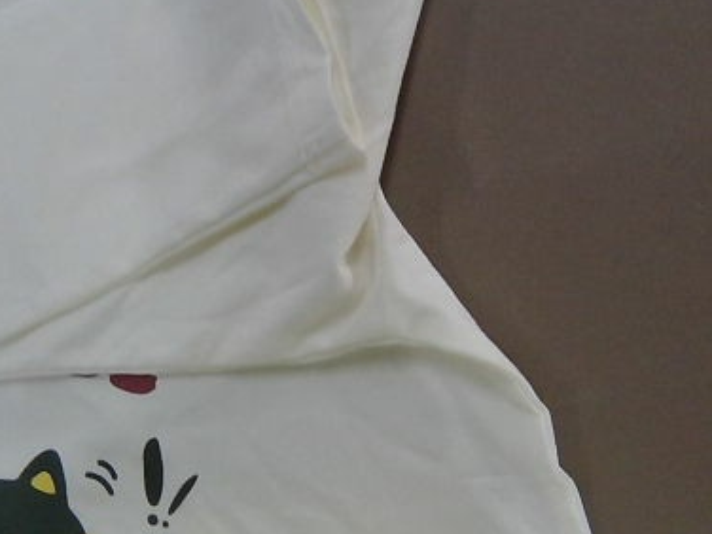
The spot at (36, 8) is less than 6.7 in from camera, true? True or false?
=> false
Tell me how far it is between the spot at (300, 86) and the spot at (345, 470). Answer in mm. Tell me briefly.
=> The spot at (300, 86) and the spot at (345, 470) sit about 146 mm from each other.
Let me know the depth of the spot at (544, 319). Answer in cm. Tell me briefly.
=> The range from the camera to the spot at (544, 319) is 31.0 cm.
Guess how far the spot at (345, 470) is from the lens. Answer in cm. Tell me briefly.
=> The camera sees the spot at (345, 470) at a depth of 33.1 cm.
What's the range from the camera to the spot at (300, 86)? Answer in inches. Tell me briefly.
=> The distance between the lens and the spot at (300, 86) is 12.9 in.
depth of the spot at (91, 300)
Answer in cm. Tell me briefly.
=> The spot at (91, 300) appears at a camera distance of 36.3 cm.
